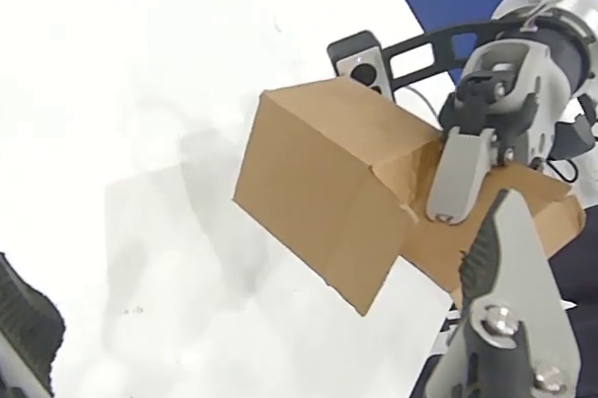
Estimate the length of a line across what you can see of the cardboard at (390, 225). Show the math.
True span ≈ 10.9 cm
Opposite edges: (352, 304), (437, 130)
Apparent span = sqrt((437 - 352)^2 + (304 - 130)^2) = 194 px
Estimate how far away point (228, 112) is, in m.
0.421
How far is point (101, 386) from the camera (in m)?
0.288
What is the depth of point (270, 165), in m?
0.278
